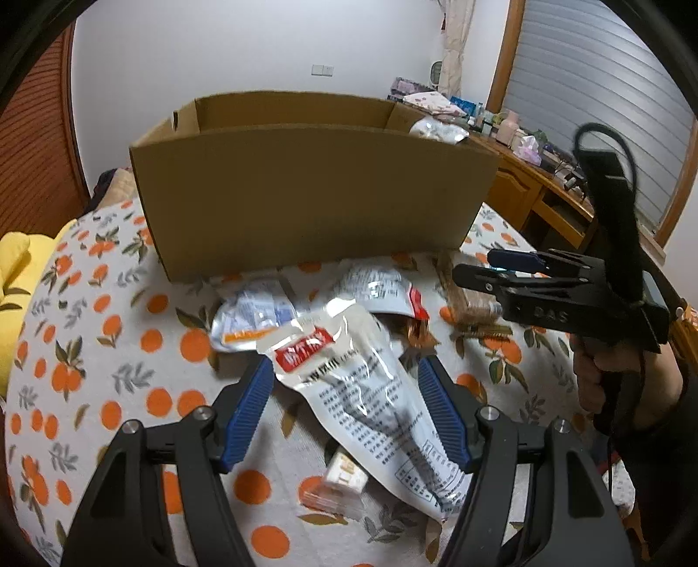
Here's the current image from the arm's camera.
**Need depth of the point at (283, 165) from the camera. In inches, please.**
Approx. 6.0 in.

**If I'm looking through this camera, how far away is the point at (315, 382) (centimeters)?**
Approx. 13.8 cm.

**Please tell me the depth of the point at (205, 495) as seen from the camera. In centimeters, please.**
Approx. 4.4 cm.

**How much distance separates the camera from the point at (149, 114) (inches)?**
Approx. 45.3 in.

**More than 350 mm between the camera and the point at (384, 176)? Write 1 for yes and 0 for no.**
0

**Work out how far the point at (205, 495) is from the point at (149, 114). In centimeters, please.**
Approx. 212.7 cm.

